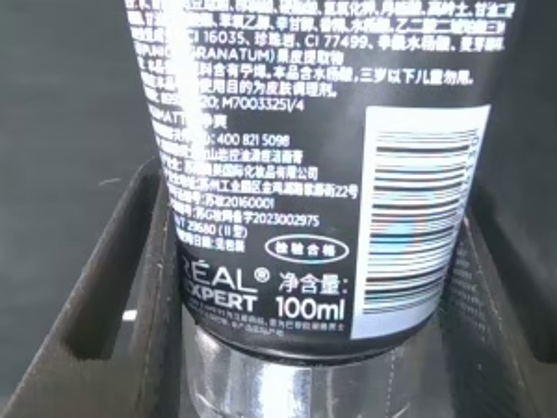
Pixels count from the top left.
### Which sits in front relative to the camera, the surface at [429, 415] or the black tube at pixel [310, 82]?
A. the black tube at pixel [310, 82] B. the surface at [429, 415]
A

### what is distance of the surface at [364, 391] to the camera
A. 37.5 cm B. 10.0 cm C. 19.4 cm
B

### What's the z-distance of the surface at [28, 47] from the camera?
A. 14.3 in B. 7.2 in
B

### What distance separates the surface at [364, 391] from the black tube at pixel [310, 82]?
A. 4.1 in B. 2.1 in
B

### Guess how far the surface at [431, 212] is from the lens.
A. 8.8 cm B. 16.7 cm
A

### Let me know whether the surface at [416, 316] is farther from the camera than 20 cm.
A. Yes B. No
B

